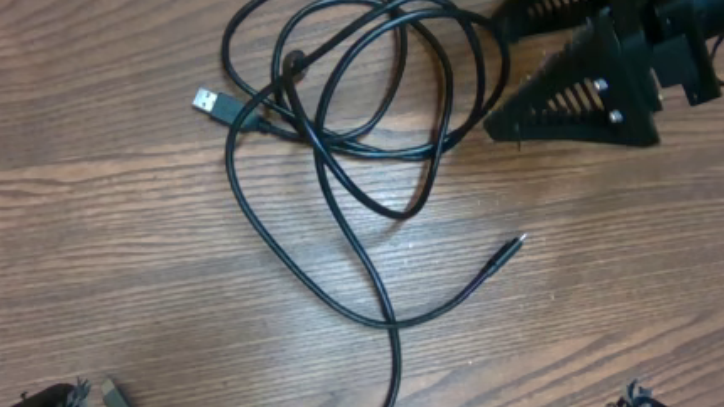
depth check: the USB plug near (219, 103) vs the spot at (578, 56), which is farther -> the USB plug near (219, 103)
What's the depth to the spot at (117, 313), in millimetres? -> approximately 305 millimetres
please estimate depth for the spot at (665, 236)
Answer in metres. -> approximately 0.369 metres
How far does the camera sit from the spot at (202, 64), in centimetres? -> approximately 34.2 centimetres
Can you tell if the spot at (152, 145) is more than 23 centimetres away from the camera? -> yes
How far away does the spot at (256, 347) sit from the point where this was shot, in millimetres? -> approximately 314 millimetres
